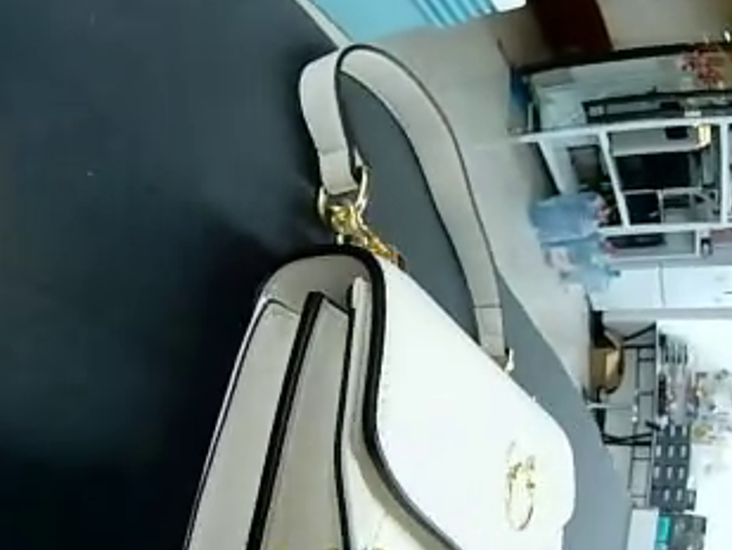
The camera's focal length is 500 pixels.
If I'm looking through this camera, how far away is the bag near (401, 430)? Give it in centimetres. -> ~12 centimetres
Order the point at (714, 480) and the point at (610, 110) by distance to the camera: which is closest? -> the point at (610, 110)
Judge whether the point at (20, 432) lies more than 5 centimetres away from the camera. Write 1 for yes and 0 for no. -> 1
Looking at this photo, is the point at (510, 271) farther from the camera than the point at (695, 261)? Write 1 for yes and 0 for no. -> 0
For the log: distance between the bag near (401, 430) and the point at (610, 110)? Give it in centimetres. -> ~360 centimetres
